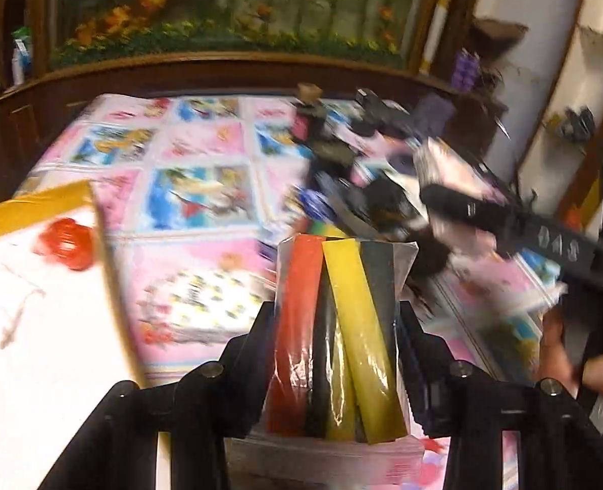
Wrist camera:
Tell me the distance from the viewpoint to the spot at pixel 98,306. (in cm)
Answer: 21.9 cm
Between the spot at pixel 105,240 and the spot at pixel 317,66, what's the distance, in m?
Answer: 1.233 m
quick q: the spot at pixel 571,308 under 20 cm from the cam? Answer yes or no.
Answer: yes
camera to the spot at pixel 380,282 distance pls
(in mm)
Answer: 116 mm
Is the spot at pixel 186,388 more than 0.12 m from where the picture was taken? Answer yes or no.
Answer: no
